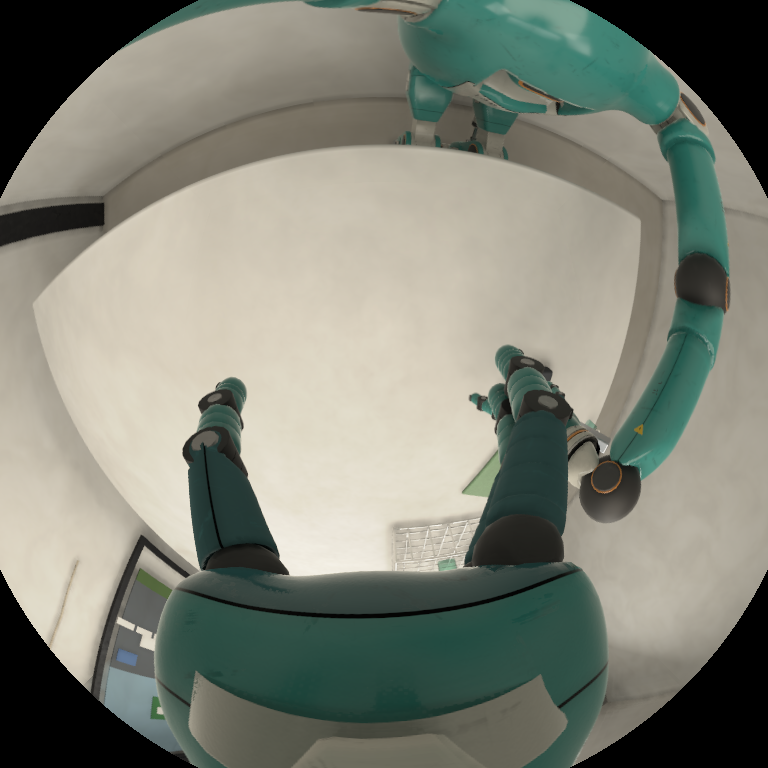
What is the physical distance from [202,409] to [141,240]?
584 millimetres

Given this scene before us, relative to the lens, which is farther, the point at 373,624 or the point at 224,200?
the point at 224,200

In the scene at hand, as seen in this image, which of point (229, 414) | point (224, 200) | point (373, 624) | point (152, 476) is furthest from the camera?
point (152, 476)

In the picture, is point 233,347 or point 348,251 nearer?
point 348,251

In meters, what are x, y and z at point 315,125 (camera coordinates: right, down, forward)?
(-0.301, -1.137, 0.690)

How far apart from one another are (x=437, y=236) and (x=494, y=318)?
0.623 feet

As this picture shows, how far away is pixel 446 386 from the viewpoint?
0.523 m

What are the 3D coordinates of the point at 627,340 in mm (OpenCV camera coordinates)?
(1798, -321, 1273)

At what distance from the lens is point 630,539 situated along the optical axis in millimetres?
1226

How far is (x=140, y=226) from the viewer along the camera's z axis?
294 millimetres

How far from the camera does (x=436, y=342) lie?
0.475 meters

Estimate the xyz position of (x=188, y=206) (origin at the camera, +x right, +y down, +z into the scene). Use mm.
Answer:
(-371, -337, 303)

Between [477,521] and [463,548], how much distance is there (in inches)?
9.62

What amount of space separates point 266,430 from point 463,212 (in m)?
0.609

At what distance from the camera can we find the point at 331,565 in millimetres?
952

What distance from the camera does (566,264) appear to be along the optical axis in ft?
1.311

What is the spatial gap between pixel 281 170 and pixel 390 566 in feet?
4.557

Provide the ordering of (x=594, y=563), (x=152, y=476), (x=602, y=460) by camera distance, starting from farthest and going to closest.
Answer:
(x=594, y=563), (x=152, y=476), (x=602, y=460)

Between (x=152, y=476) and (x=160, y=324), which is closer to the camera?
(x=160, y=324)

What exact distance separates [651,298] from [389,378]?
220.5cm

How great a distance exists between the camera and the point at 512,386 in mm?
93

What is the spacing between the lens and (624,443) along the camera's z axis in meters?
0.166

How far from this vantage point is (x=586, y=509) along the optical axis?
178 mm
